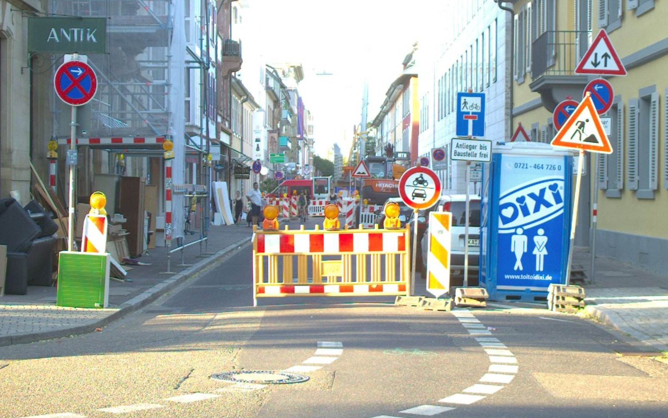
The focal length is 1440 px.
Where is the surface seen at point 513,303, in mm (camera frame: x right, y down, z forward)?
(2561, 1348, 20738)

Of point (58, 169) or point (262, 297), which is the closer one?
point (262, 297)

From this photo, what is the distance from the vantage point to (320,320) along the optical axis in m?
18.0

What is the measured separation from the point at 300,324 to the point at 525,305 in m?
4.63

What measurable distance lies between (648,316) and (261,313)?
504 cm

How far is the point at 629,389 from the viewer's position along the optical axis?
12.0 metres

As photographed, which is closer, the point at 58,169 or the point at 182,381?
the point at 182,381

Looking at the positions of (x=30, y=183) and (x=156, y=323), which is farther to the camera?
(x=30, y=183)

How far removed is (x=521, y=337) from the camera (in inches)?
644

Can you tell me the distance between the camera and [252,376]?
12.1 m

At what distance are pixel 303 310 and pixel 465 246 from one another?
2.36 m

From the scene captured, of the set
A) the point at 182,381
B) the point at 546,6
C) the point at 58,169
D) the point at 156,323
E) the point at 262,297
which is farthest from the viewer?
the point at 546,6

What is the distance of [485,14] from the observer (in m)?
61.9

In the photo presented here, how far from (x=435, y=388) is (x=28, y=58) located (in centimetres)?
1358

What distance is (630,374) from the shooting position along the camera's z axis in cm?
1320

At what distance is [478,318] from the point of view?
60.8 feet

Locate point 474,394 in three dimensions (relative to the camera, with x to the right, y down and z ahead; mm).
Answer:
(1107, 1456, 11421)

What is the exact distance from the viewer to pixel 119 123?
1020 inches

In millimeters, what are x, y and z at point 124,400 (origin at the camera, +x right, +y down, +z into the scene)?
(-1540, 1403, 10607)

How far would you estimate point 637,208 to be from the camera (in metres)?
29.6

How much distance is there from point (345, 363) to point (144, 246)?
729 inches

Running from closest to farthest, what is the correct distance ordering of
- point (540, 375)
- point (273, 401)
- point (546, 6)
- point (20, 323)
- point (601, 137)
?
1. point (273, 401)
2. point (540, 375)
3. point (20, 323)
4. point (601, 137)
5. point (546, 6)

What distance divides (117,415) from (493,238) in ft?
40.9
